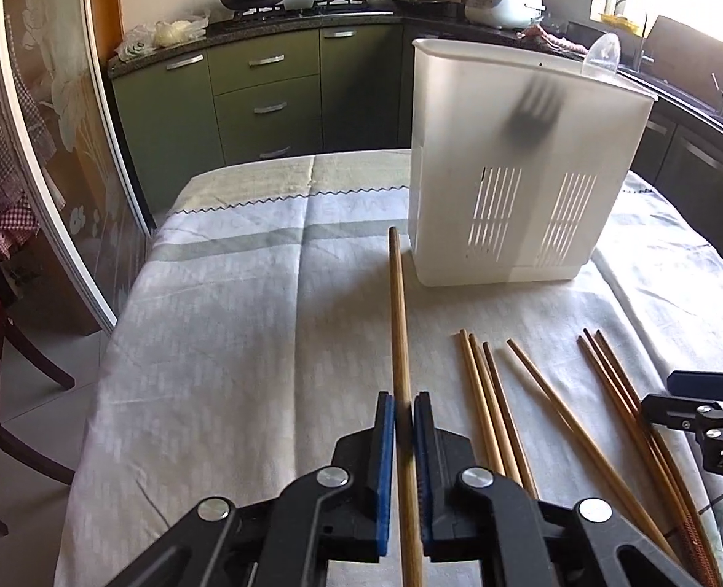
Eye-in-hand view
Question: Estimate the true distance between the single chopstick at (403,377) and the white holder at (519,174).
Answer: About 13.7 cm

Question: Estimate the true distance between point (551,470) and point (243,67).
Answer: About 161.7 cm

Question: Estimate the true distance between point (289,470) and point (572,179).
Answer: About 22.6 cm

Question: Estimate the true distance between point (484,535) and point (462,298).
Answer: About 20.0 cm

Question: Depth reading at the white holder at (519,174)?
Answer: About 19.2 cm

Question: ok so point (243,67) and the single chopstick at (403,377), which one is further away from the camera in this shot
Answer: Point (243,67)

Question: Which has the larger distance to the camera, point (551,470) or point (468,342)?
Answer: Point (468,342)

